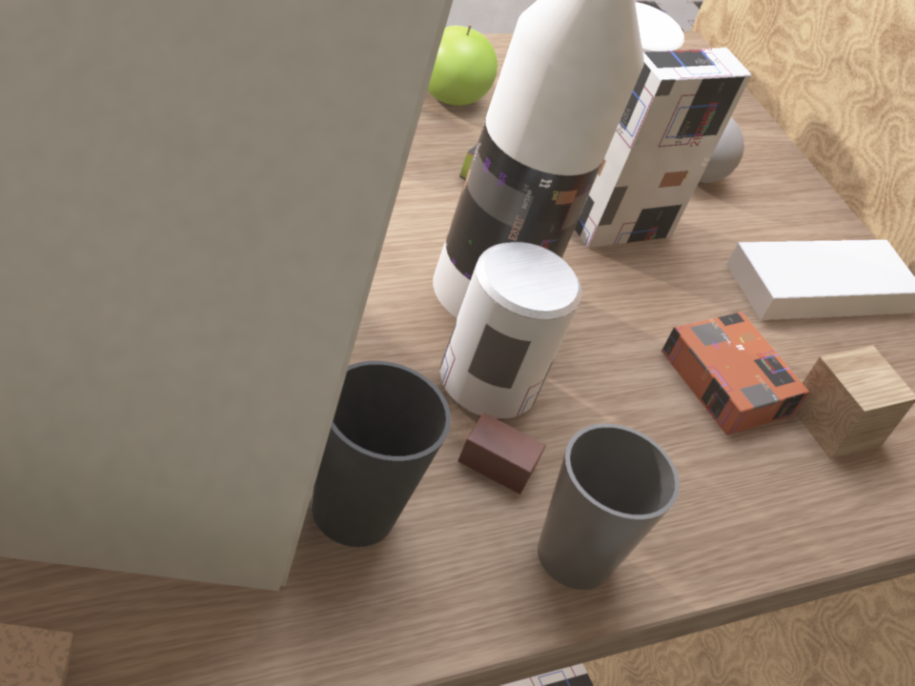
Between pixel (204, 332) and the cup located at (618, 483), the more distant from the lens is the cup located at (618, 483).
Along the camera's viewing axis, the box located at (661, 145) is 1006 mm out.
Of the cube located at (853, 401) and pixel (388, 49), the camera is farther from the cube located at (853, 401).
The depth of pixel (423, 249) is 1011 mm.
